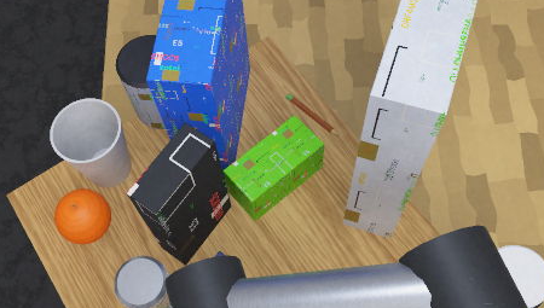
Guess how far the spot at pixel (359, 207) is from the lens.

Approximately 68.7 cm

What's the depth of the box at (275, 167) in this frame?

Approximately 71.4 cm

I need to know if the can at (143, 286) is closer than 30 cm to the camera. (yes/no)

No

